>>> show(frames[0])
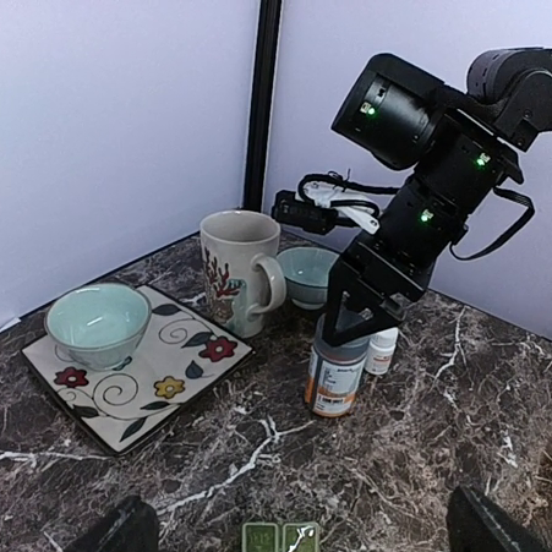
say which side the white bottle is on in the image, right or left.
right
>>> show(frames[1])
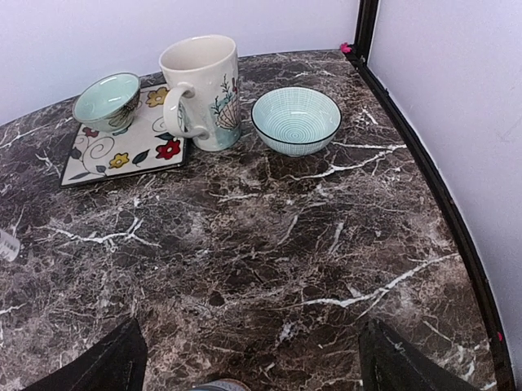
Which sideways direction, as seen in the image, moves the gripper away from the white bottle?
right
